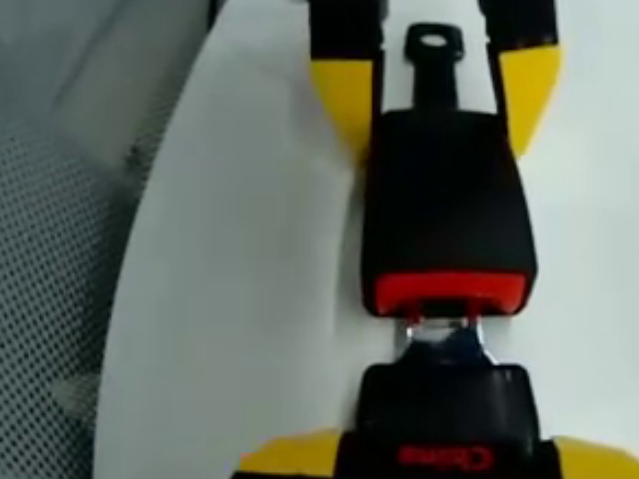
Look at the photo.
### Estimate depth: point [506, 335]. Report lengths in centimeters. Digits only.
13.6

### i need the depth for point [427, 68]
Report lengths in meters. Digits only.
0.188

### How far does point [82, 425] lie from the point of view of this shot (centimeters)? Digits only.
15.9

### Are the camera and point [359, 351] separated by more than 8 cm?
yes

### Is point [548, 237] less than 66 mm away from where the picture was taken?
no

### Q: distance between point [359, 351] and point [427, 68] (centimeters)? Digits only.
12.3

